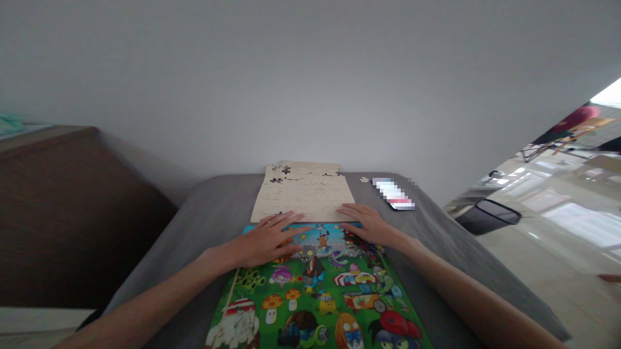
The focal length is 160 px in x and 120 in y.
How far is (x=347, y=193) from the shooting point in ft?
1.55

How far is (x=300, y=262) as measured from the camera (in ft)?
0.95

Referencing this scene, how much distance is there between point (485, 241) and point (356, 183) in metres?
1.19

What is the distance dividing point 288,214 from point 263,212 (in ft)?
0.25

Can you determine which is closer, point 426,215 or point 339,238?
point 339,238

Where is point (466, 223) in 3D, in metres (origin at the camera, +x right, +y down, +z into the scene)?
(1.056, 0.452, 1.089)

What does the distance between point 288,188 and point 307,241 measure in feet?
0.68

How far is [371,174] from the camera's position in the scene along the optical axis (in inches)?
22.58

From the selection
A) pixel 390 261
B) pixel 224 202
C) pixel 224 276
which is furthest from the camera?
pixel 224 202

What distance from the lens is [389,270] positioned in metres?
0.29

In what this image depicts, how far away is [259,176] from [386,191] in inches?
16.24

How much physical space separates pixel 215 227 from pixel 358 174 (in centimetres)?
46.6

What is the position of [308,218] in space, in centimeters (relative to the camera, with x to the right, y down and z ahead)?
(-1.6, 14.0, 37.6)

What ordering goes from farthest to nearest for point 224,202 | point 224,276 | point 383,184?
point 383,184, point 224,202, point 224,276

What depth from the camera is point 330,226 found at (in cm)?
37.0

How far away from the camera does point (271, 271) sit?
0.27 meters

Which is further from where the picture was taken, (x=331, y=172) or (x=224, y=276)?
(x=331, y=172)

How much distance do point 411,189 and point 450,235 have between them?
184 mm

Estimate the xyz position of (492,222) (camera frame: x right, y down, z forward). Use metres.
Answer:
(1.104, 0.395, 0.968)

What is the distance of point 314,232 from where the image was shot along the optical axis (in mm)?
351

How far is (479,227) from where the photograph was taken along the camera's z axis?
1.01m

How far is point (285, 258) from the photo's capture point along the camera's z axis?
29.5 cm
